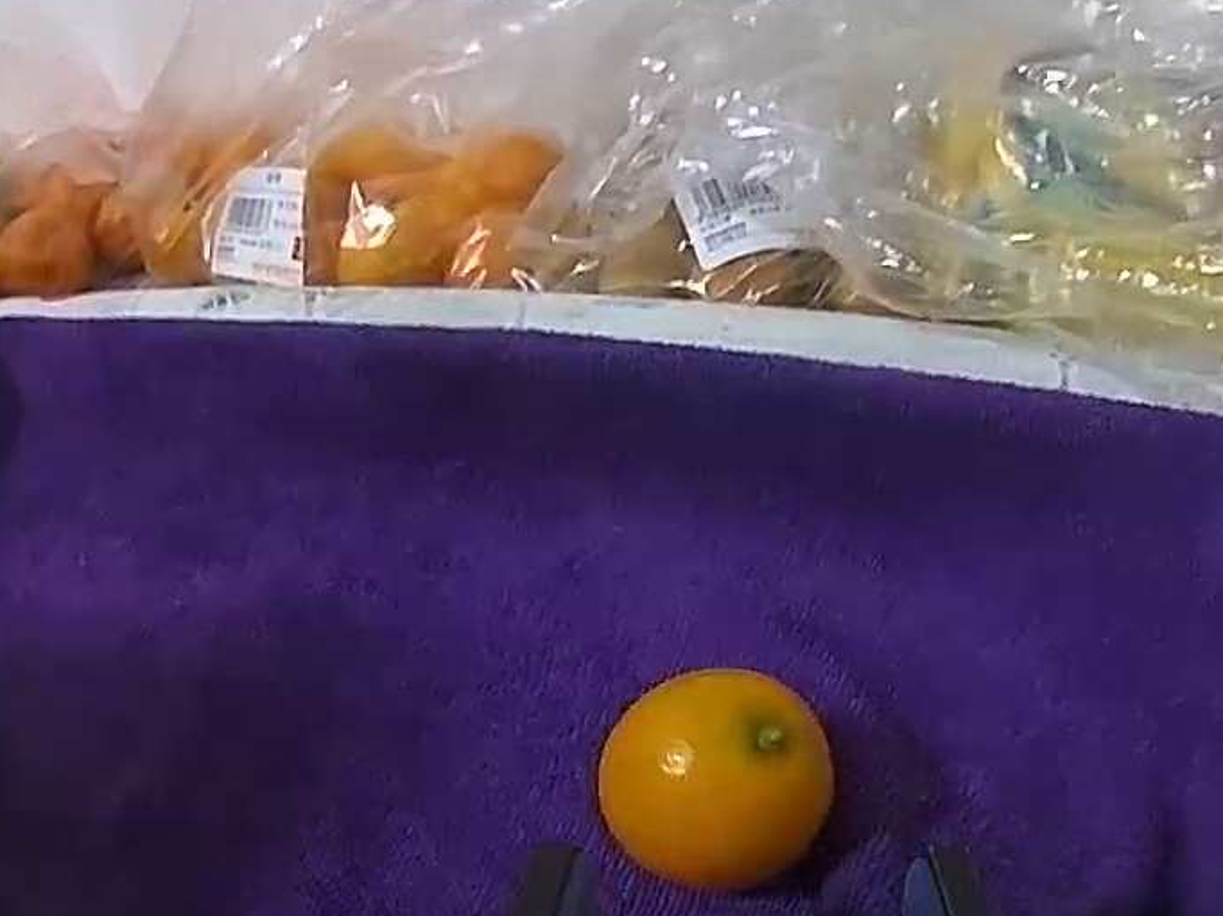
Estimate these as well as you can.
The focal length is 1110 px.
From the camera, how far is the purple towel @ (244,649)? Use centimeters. ~21.0 centimeters.
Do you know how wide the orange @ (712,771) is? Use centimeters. ~3.5 centimeters.
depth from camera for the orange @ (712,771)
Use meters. ~0.153 meters.
